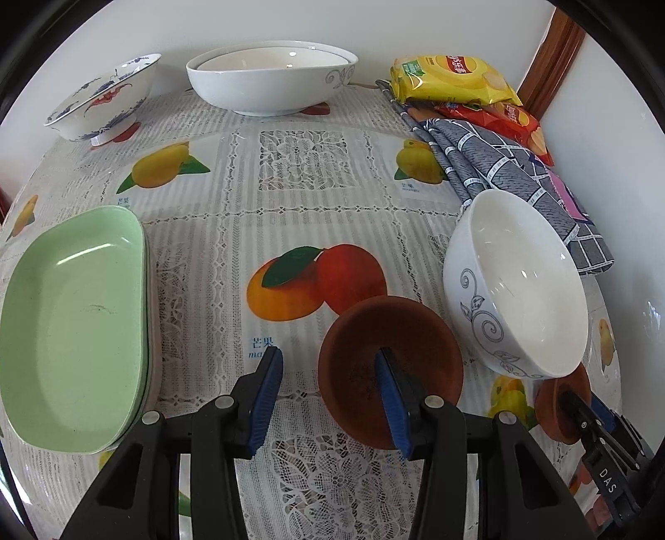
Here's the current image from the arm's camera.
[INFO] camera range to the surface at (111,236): 11.9 centimeters.
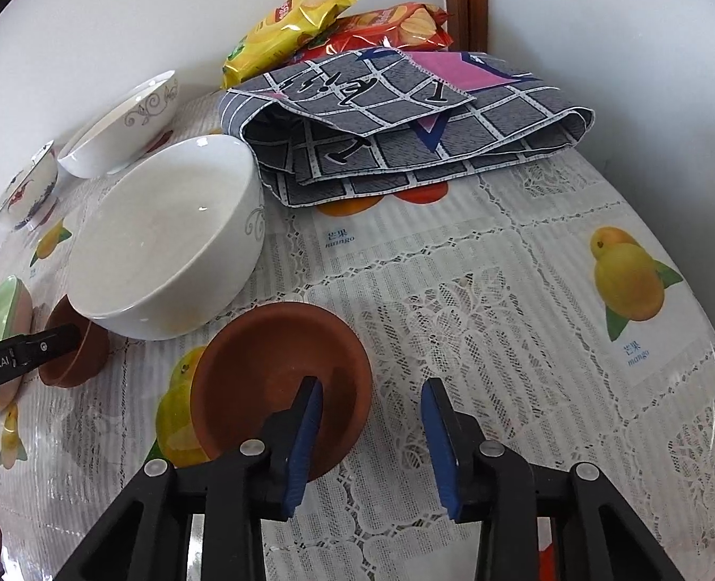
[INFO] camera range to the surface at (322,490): 11.3 centimeters.
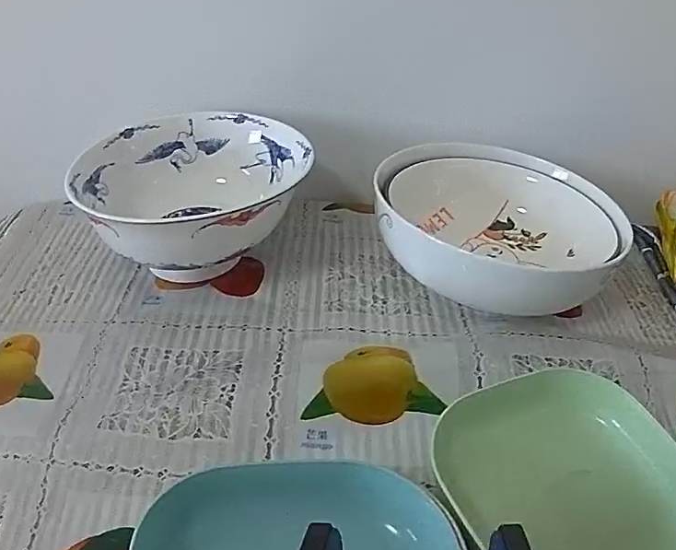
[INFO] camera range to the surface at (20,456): 27.9 centimeters.
